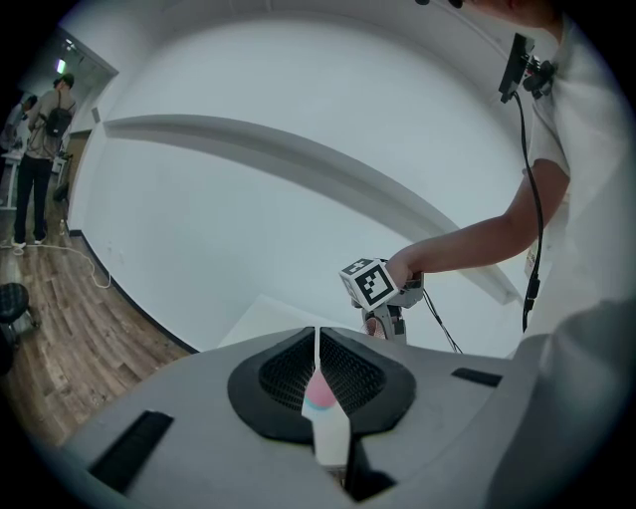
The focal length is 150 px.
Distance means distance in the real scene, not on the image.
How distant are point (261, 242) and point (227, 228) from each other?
208 millimetres

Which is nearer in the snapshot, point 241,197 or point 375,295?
point 375,295

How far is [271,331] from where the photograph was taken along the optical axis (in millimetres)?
474

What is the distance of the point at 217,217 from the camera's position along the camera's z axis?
71.8cm

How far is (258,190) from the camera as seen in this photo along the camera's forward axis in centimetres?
71.6

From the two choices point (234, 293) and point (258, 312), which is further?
point (234, 293)

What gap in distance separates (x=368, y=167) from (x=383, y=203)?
23.2 cm

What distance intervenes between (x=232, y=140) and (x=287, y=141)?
367 mm

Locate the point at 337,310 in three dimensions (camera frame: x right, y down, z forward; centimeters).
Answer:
(10.8, 30.4, 78.6)

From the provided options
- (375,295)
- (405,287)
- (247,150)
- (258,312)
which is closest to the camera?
(375,295)

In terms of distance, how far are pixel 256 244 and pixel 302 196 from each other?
0.337 metres

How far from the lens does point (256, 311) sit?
545mm

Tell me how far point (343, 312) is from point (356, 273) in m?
0.621

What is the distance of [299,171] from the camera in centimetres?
71.6

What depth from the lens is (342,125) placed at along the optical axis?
0.549 meters

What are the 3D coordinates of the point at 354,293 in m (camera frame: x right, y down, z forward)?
(0.065, 0.069, 0.258)

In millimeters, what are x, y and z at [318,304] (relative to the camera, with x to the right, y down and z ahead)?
(5, 266, 778)

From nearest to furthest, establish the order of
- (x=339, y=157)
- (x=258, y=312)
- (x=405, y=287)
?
(x=405, y=287)
(x=258, y=312)
(x=339, y=157)

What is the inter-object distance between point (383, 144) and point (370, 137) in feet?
0.220

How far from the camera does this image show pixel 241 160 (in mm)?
696

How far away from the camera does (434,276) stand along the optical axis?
31.48 inches

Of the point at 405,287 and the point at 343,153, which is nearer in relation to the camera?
the point at 405,287

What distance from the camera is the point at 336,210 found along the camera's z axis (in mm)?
741
